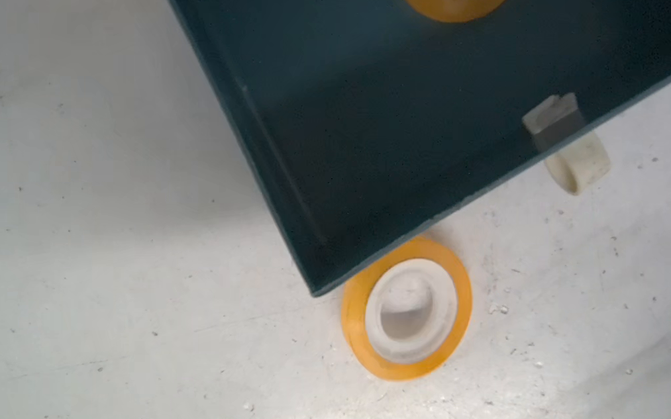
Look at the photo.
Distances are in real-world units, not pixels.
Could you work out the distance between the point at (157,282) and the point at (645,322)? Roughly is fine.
20 cm
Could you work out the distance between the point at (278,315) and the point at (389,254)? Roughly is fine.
5 cm
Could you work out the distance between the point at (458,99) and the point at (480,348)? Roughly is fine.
10 cm
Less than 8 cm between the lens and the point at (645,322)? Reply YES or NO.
NO
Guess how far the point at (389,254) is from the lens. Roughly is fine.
18 cm
